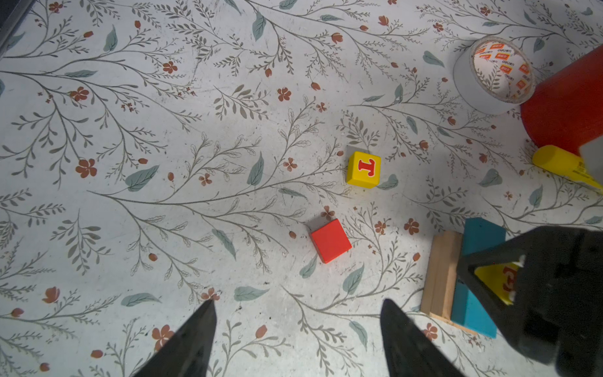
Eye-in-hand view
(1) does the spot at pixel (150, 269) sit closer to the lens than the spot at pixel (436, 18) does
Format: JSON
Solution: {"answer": true}
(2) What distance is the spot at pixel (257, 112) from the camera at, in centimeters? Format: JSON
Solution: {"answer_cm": 24.5}
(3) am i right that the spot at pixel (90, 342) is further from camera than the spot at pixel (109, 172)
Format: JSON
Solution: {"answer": false}
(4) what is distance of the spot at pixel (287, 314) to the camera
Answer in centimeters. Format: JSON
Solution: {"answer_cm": 20.6}
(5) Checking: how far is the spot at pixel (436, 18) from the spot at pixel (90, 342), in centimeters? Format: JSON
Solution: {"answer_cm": 51.8}
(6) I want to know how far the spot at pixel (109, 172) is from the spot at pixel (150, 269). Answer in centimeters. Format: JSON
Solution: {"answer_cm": 9.8}
